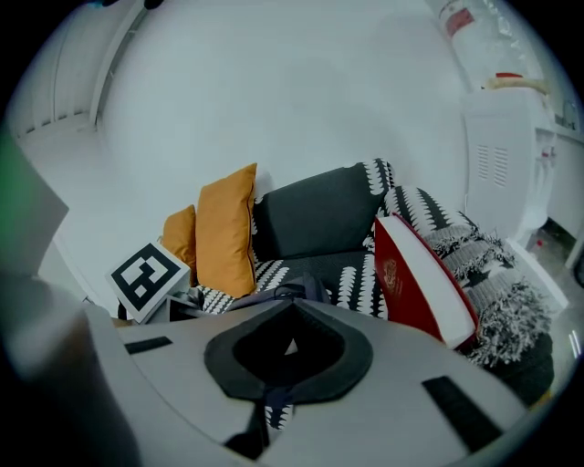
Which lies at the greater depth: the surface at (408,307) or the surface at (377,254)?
The surface at (377,254)
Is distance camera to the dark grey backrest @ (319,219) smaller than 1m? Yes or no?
Yes
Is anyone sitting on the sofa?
No, nobody is sitting there.
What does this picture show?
A wide-angle view past a gripper shows a dark sofa with patterned fabric, yellow-orange cushions, a large red and white object, and a white water dispenser against a pale wall.
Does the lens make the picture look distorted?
Yes, it has a strong wide-angle distortion with dark, rounded corners.
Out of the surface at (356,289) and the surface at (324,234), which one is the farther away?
The surface at (324,234)
